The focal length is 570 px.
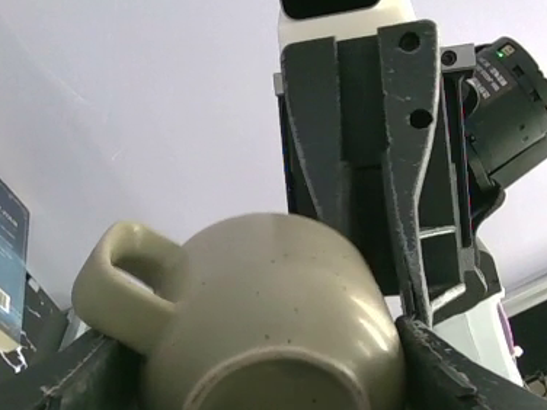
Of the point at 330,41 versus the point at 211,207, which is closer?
the point at 330,41

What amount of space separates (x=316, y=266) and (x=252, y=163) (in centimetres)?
58.4

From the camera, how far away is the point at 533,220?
77.8 centimetres

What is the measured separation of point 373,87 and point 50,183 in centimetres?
55.3

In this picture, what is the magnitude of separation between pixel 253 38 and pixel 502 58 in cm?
40.3

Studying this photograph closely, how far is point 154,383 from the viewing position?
113mm

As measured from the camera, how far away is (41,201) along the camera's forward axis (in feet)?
2.268

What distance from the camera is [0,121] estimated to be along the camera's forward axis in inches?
25.52

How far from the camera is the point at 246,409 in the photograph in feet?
0.350

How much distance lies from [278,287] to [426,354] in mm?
34

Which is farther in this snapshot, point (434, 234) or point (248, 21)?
point (248, 21)

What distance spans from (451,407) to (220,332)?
4.5 cm

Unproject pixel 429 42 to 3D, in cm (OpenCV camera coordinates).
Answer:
(5.6, -5.7, 20.7)

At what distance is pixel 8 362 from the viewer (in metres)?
0.529

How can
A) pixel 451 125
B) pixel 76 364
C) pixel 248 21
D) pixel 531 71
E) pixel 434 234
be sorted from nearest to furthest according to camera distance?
pixel 76 364, pixel 434 234, pixel 451 125, pixel 531 71, pixel 248 21

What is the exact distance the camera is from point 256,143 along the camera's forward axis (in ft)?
2.283

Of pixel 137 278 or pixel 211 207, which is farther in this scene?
pixel 211 207

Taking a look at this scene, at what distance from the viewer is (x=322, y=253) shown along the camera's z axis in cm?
13.3

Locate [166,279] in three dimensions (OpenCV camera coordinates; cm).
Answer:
(-2.6, 1.8, 13.5)

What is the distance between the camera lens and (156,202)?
712 mm

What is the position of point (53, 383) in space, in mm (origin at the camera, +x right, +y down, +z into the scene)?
(-37, 30, 94)

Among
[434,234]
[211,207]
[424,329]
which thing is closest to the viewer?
[424,329]

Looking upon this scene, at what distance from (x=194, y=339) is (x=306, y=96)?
12.3 centimetres
